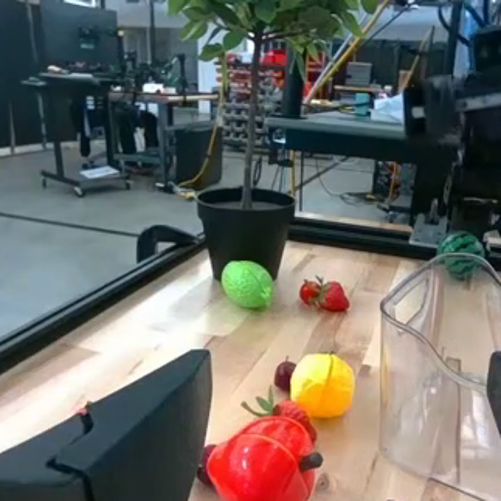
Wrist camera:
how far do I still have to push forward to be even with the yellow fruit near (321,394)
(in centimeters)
22.6 centimeters ahead.
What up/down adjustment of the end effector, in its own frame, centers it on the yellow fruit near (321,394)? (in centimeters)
It's 14.9 centimeters down.
